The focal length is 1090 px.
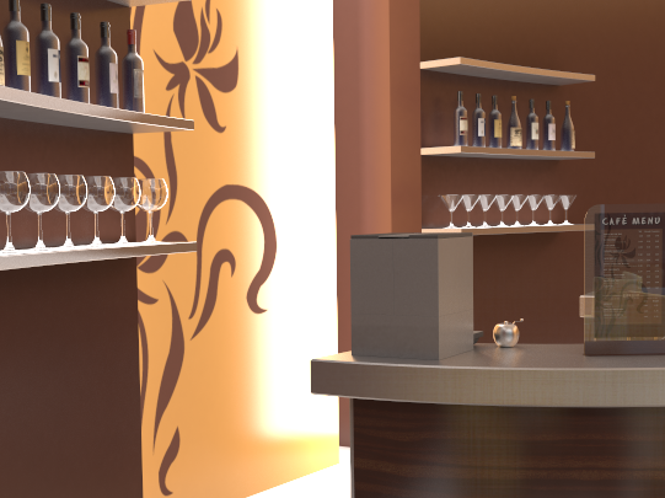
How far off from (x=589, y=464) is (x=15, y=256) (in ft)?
5.15

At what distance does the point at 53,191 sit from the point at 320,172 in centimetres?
331

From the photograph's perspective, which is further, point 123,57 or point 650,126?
point 650,126

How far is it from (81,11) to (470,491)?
199 centimetres

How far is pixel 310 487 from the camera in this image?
5.94 metres

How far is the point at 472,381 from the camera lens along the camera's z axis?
282cm

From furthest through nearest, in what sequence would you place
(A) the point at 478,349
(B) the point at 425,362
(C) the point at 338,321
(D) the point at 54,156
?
(C) the point at 338,321
(D) the point at 54,156
(A) the point at 478,349
(B) the point at 425,362

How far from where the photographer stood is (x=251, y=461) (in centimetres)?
577

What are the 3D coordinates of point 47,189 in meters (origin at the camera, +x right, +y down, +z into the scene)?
(-0.81, -0.17, 3.08)

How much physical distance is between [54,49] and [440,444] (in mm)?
1580

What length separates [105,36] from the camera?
3502mm

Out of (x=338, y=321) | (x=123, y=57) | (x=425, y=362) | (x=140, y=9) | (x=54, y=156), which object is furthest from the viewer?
(x=338, y=321)

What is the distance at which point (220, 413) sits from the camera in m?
5.55

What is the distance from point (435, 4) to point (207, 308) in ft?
6.58

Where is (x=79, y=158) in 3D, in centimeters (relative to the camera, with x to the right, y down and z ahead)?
(-84, -30, 358)

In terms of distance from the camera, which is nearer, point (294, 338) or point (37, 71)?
point (37, 71)

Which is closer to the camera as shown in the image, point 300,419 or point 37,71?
point 37,71

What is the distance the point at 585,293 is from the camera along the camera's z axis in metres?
3.01

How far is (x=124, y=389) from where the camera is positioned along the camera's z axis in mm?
3832

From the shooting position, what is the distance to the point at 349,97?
6865 millimetres

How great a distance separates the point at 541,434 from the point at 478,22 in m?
3.71

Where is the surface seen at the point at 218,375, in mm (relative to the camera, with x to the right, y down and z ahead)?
(-584, 647, 5537)

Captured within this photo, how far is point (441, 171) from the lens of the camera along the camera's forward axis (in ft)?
19.3
